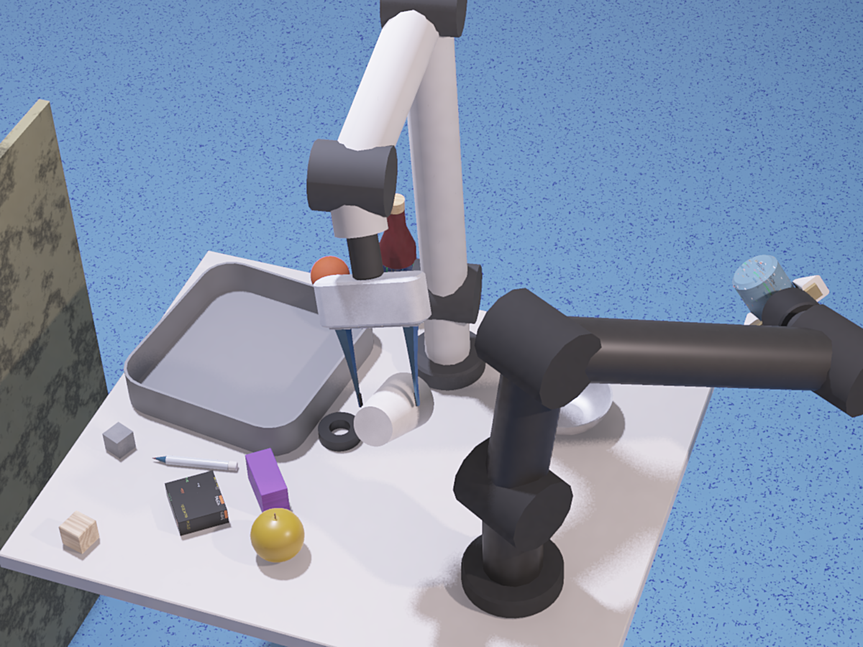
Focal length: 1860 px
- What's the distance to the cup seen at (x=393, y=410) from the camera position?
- 2.38 metres.
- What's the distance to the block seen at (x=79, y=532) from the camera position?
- 2.64 metres.
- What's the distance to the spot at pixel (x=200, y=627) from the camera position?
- 3.62 metres.
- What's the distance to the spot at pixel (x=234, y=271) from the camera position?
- 3.05 metres.
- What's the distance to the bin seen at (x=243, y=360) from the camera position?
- 2.95 metres.
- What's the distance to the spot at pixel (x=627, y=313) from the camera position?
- 4.26 metres.
